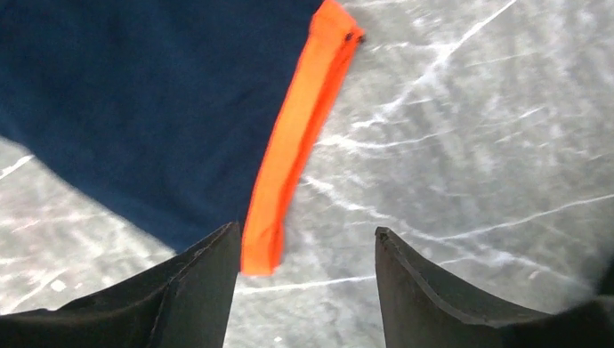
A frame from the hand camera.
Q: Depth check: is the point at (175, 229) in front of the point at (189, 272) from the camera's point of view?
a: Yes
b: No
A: b
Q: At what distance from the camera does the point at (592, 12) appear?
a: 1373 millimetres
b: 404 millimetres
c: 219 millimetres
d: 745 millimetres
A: c
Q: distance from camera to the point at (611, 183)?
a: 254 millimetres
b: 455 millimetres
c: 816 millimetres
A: a
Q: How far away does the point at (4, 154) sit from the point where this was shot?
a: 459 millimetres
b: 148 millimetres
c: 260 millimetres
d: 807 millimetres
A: c
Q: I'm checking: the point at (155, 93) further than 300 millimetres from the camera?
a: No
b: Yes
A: a
